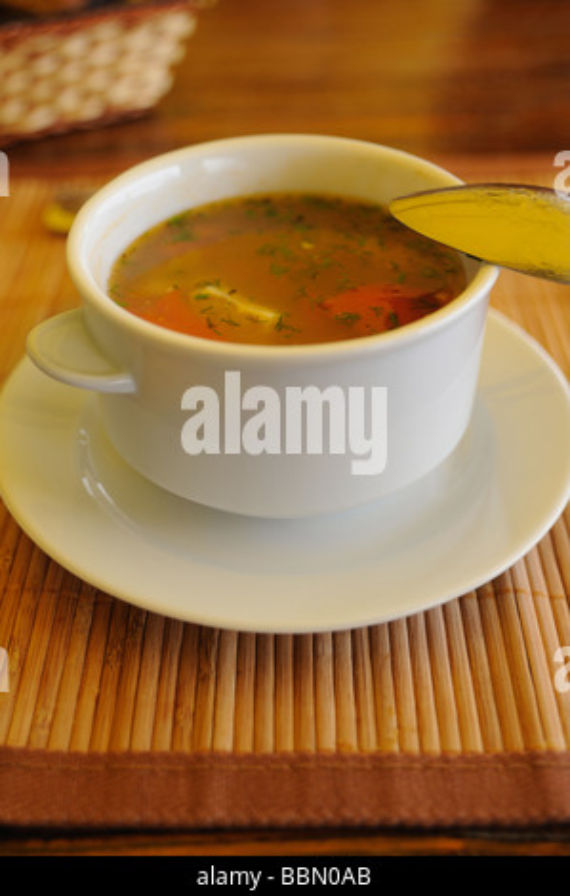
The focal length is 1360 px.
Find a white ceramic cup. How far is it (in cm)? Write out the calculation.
Position in the image: (187, 361)
Endpoints: (69, 269), (469, 414)
Span in pixels = sqrt((469 - 69)^2 + (414 - 269)^2) = 425 px
Actual span: about 10.8 cm
Depth = focal length * actual span / span in pixels = 1360 * 10.8 / 425 = 34.6 cm
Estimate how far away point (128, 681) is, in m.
0.334
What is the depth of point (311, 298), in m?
0.378
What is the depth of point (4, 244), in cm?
50.3
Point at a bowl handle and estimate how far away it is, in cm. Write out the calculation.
Position in the image: (75, 355)
Endpoints: (35, 326), (132, 391)
Span in pixels = sqrt((132 - 35)^2 + (391 - 326)^2) = 117 px
Actual span: about 3.0 cm
Depth = focal length * actual span / span in pixels = 1360 * 3.0 / 117 = 34.9 cm
